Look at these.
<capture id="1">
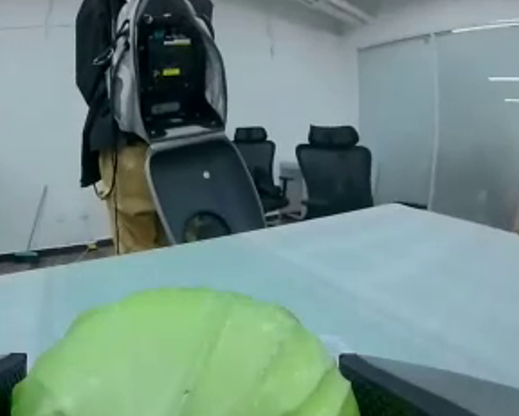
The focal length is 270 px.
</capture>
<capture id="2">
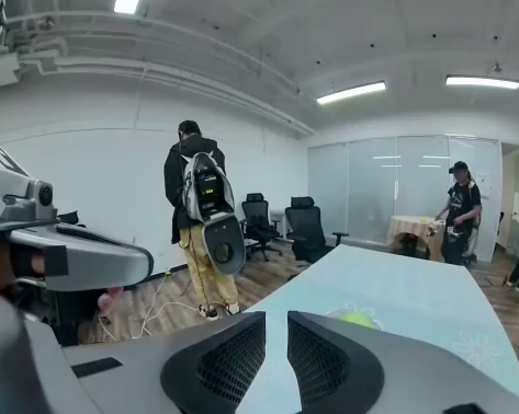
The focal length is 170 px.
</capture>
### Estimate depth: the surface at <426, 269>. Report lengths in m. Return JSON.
{"value_m": 0.53}

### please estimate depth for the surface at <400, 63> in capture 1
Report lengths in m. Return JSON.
{"value_m": 3.19}

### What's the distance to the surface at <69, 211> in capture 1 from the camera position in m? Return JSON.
{"value_m": 2.01}

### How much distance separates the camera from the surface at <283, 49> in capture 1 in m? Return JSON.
{"value_m": 3.09}

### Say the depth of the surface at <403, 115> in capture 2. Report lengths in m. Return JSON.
{"value_m": 2.47}

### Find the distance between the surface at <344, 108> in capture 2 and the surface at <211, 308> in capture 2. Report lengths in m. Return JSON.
{"value_m": 4.53}

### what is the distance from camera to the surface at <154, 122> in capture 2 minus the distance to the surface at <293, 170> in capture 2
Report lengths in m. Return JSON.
{"value_m": -1.87}

